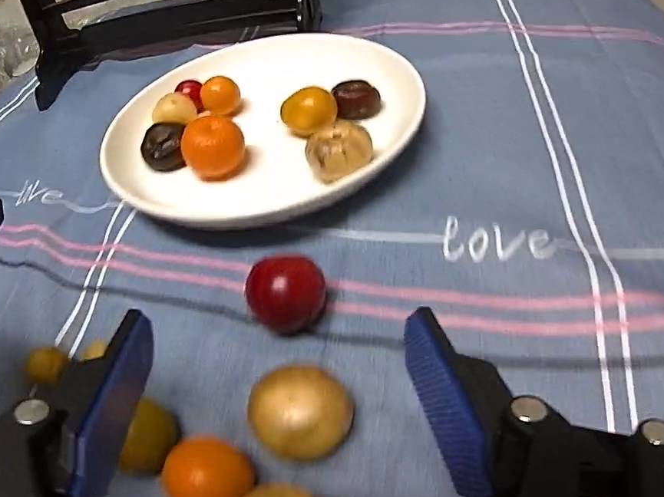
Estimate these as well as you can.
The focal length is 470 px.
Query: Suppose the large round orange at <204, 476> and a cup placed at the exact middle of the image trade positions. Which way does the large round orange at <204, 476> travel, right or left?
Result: Right.
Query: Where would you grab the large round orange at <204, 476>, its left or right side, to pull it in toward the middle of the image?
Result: Right.
